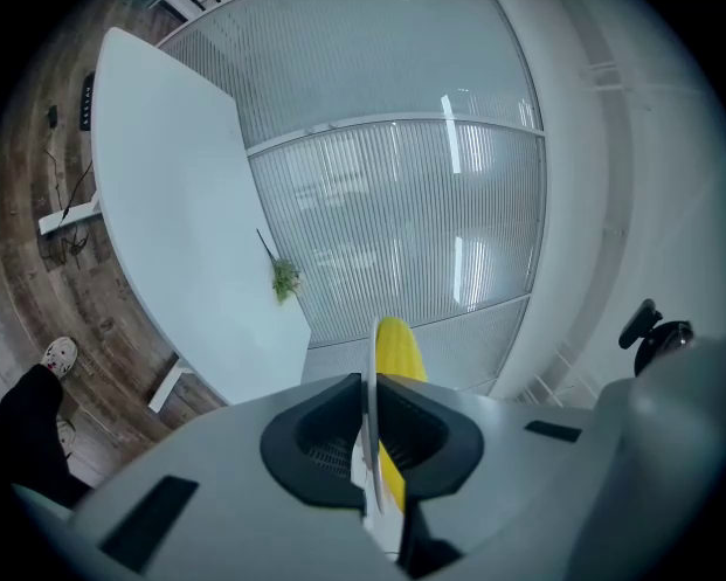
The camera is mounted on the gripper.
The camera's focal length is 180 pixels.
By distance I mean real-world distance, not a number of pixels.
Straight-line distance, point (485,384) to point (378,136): 2.446 metres.
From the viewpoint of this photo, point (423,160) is 0.645 metres away.
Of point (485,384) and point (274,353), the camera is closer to point (274,353).
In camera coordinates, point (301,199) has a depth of 0.688 metres.
